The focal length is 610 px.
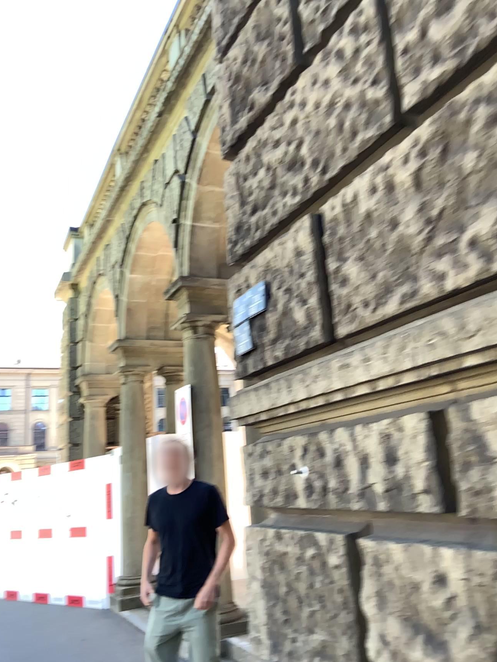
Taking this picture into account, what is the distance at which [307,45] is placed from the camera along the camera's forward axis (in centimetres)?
209

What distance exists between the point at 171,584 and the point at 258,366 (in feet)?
6.52

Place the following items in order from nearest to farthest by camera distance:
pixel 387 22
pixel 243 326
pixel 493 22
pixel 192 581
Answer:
pixel 493 22 < pixel 387 22 < pixel 243 326 < pixel 192 581

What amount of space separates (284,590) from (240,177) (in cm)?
159

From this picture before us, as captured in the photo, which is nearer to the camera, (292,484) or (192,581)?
(292,484)

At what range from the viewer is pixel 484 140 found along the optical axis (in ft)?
4.38

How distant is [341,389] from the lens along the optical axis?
1.81 m

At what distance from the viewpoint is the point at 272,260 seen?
2.29 meters

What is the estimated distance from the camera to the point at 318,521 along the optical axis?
6.37 feet

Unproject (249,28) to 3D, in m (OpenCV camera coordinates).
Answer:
(0.00, -1.26, 2.53)

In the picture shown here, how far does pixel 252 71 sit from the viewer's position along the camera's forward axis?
8.13 feet

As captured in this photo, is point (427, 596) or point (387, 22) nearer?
point (427, 596)

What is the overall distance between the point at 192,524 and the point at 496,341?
273cm

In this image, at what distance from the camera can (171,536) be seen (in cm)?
368

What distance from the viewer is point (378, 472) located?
5.39 ft

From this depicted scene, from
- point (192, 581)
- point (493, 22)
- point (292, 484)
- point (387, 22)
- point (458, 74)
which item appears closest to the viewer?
point (493, 22)

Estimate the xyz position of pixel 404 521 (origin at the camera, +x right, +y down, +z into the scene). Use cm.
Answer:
(41, 50, 161)

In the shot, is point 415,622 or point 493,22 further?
point 415,622

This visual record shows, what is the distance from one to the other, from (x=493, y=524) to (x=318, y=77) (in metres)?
1.47

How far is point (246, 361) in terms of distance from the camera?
239 centimetres

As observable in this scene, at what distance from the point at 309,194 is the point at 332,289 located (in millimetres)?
367

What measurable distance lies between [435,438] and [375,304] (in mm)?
424

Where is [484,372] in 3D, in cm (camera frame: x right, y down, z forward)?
(54, 10, 141)
